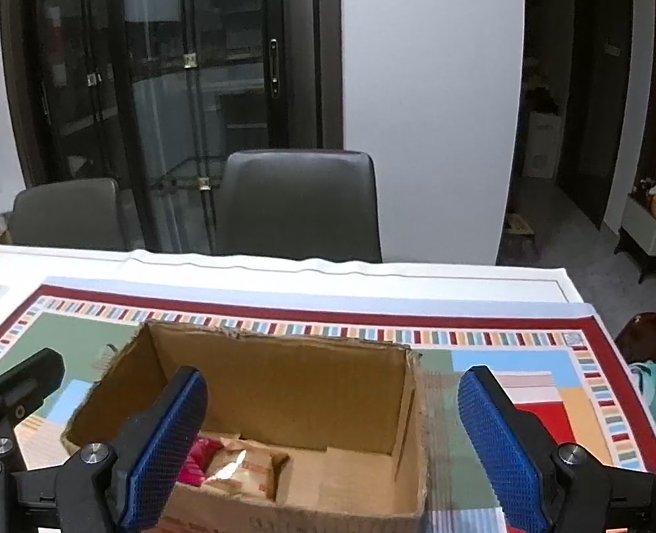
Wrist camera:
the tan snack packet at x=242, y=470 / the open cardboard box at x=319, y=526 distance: 0.15 meters.
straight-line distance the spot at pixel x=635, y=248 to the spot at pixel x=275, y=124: 2.12 meters.
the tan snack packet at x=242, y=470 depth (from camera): 0.31 meters.
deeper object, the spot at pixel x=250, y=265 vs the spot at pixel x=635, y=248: The spot at pixel x=635, y=248.
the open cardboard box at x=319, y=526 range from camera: 0.19 meters.
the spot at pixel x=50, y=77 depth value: 1.43 meters.
